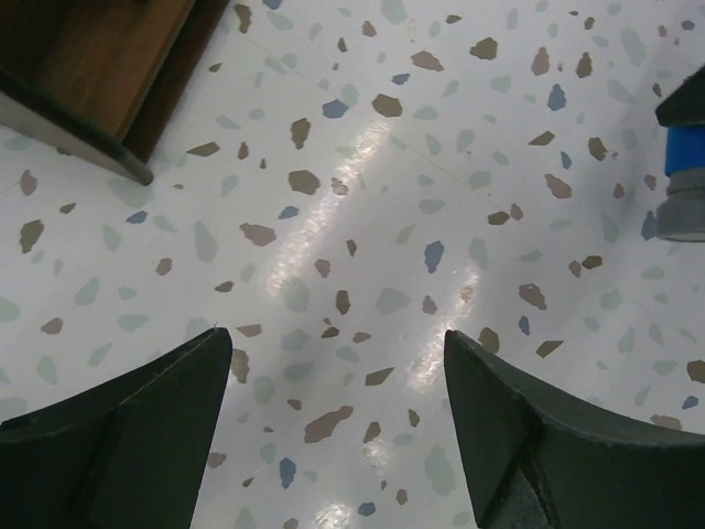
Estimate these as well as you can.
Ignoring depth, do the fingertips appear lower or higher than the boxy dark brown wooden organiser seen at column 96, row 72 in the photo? lower
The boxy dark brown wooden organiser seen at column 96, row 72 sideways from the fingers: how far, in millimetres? 116 millimetres left
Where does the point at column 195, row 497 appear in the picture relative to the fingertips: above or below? below
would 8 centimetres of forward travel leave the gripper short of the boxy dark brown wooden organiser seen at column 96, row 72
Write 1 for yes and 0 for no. 1
